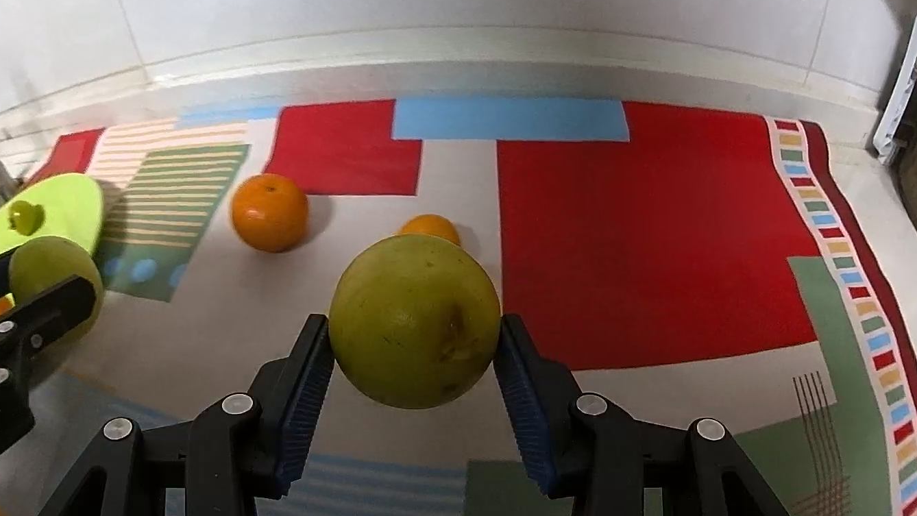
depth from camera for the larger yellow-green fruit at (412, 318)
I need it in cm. I'd estimate 9.2 cm.
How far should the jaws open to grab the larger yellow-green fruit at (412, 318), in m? 0.042 m, roughly.
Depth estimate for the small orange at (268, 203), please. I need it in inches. Approximately 7.9 in.
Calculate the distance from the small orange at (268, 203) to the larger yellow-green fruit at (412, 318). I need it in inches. Best guess: 5.2 in.
